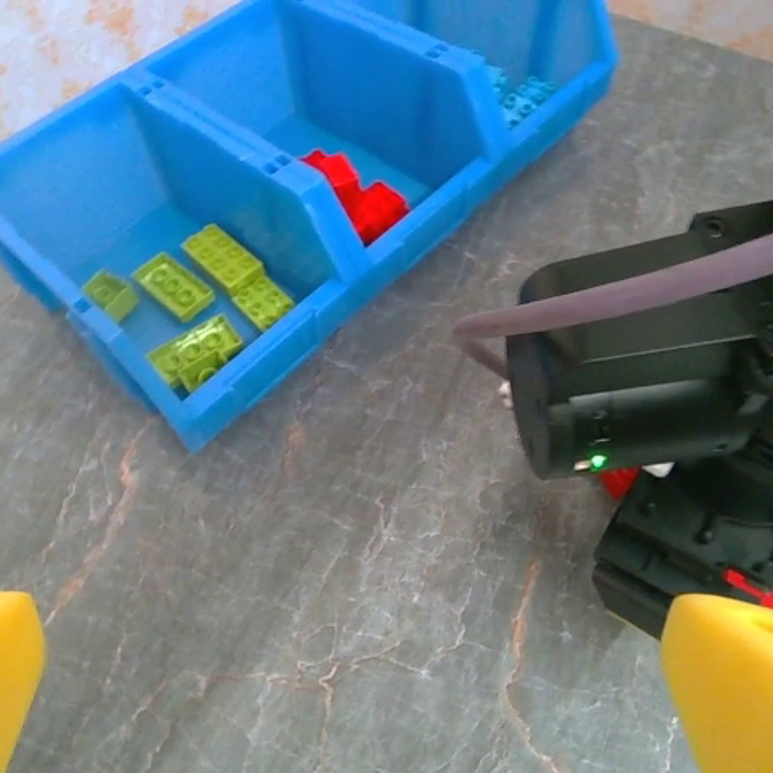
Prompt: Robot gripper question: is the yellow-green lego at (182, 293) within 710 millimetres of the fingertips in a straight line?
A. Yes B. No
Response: A. Yes

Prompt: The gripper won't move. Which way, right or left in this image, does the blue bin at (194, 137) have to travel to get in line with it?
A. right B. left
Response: A. right

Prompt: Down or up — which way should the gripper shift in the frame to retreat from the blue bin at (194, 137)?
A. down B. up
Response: A. down

